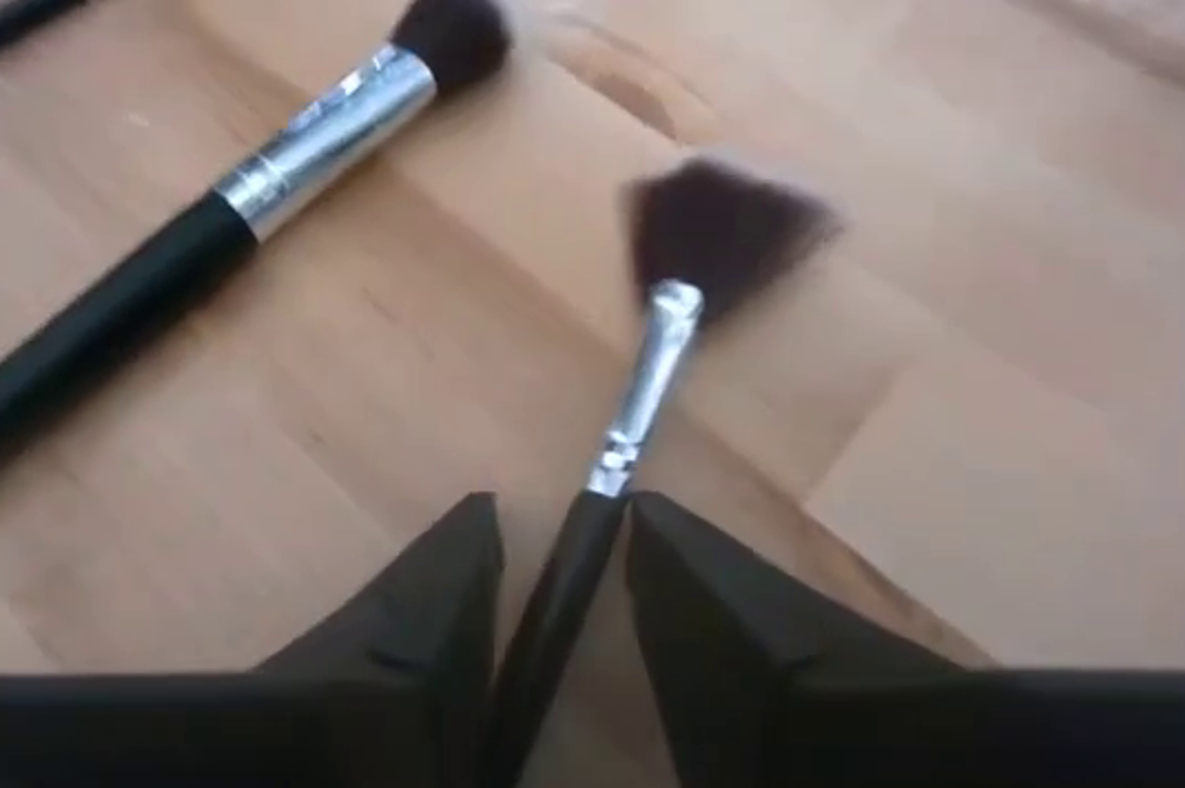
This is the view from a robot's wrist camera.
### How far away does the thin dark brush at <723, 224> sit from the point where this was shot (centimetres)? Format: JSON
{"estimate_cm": 10.3}

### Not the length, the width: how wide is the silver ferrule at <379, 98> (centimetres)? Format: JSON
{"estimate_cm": 1.1}

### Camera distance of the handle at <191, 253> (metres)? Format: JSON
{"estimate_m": 0.096}

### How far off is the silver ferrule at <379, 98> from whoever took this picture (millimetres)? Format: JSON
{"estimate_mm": 104}

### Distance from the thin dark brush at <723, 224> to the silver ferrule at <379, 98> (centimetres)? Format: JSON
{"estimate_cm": 5.3}

